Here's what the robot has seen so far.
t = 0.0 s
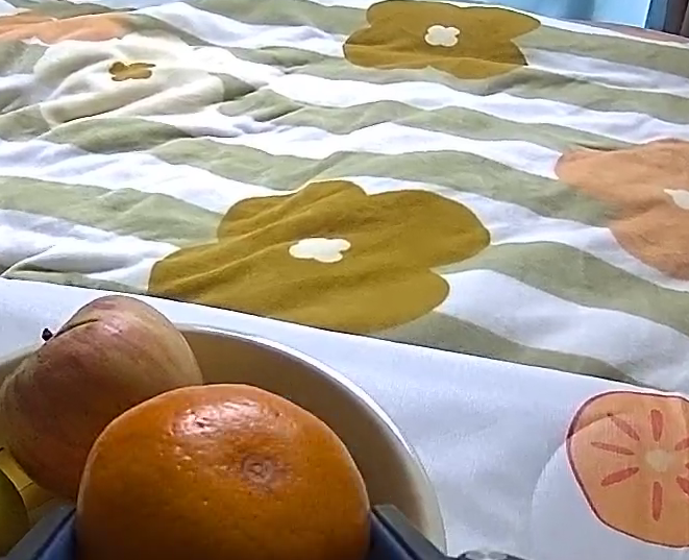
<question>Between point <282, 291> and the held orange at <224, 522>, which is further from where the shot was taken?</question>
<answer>point <282, 291></answer>
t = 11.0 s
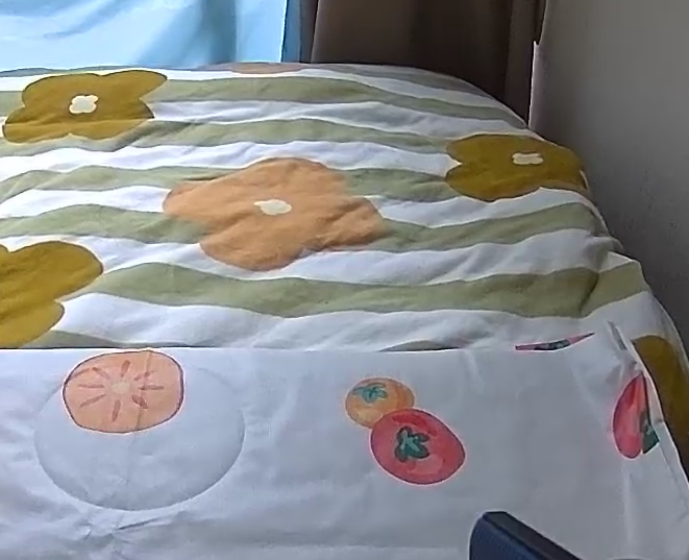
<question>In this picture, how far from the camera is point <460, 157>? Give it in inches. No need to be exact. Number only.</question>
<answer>48</answer>
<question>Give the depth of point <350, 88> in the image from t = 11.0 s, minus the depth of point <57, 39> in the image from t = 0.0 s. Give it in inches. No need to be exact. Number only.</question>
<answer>13</answer>
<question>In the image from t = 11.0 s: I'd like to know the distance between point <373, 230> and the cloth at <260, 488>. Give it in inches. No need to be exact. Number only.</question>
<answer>24</answer>
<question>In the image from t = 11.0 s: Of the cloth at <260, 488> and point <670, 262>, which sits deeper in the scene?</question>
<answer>point <670, 262></answer>
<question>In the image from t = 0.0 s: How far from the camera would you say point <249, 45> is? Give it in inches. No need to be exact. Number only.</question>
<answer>42</answer>
